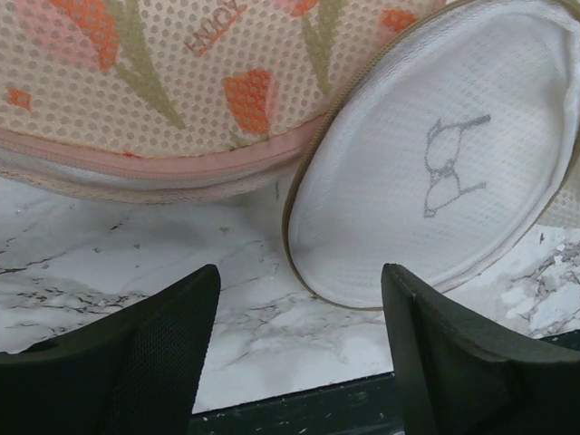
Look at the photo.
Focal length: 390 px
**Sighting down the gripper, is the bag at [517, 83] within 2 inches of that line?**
No

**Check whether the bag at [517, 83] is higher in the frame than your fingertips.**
Yes.

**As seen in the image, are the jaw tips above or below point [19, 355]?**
In the image, the jaw tips are above point [19, 355].

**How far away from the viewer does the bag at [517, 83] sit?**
6.8 inches, roughly.

